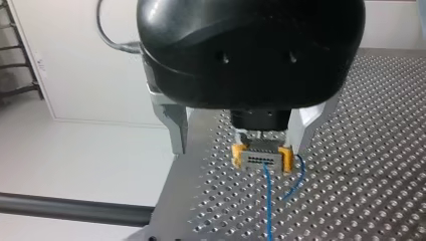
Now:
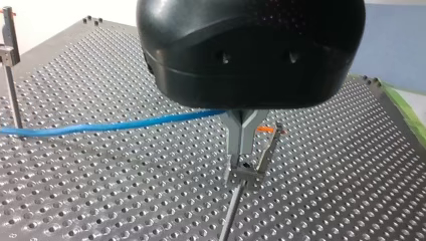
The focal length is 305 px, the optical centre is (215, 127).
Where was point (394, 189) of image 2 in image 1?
out of view
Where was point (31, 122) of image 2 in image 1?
hidden
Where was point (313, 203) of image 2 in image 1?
out of view
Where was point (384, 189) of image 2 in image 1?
out of view
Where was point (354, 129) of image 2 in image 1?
out of view
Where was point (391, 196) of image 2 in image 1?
out of view
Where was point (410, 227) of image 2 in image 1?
out of view
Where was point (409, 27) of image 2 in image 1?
out of view
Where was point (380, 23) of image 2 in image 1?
out of view
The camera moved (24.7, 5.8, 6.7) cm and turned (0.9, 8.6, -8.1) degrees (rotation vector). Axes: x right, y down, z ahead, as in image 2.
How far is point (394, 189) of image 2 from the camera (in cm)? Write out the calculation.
In image 1: out of view, so can't triangulate
Depth ≈ 47.1 cm
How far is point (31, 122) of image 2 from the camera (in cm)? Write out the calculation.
In image 1: hidden, so can't triangulate
Depth ≈ 43.6 cm
